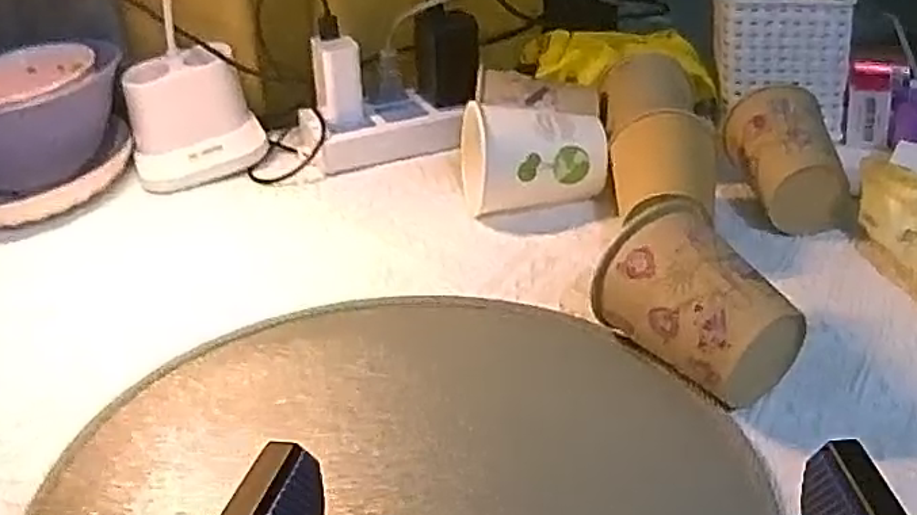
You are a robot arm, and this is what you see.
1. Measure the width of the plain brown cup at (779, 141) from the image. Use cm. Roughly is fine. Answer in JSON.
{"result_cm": 6}
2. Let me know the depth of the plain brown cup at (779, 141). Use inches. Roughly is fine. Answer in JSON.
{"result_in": 19}
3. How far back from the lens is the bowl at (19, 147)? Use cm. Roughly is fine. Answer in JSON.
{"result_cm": 49}
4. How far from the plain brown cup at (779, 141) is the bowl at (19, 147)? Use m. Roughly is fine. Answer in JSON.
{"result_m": 0.51}
